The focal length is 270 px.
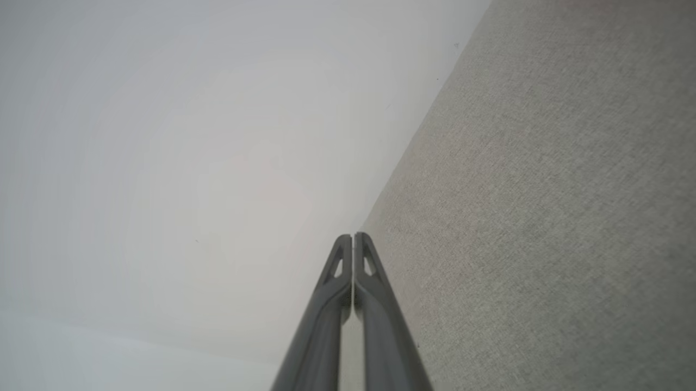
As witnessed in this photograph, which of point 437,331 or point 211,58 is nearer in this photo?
point 437,331

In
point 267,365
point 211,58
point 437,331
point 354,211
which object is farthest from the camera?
point 267,365

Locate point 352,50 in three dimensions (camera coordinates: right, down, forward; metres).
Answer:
(0.011, -0.281, 0.528)

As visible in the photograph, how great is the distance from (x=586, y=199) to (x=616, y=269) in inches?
1.55

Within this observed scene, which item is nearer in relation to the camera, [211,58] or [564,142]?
[564,142]

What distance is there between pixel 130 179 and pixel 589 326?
2.446 feet

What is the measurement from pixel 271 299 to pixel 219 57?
69.6 cm

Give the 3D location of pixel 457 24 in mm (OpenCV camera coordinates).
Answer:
(212, -323, 508)

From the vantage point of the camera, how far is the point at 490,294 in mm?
182

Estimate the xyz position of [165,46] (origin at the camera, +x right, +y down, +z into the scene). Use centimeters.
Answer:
(-32.2, -26.0, 46.7)

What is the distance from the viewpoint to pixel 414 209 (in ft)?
1.015

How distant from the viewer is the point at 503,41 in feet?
0.885

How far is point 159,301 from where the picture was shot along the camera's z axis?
0.818m

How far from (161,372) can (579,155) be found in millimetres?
1381

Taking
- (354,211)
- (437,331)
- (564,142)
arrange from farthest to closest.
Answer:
(354,211)
(437,331)
(564,142)

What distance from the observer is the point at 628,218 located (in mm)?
125

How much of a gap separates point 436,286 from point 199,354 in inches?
44.16

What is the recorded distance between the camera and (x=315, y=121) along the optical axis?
1.938 feet

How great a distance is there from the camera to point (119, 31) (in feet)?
1.452

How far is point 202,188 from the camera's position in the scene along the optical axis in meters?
0.648

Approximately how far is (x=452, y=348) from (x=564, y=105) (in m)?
0.188

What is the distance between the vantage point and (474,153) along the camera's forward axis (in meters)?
0.244

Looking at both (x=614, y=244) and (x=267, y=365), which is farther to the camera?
(x=267, y=365)
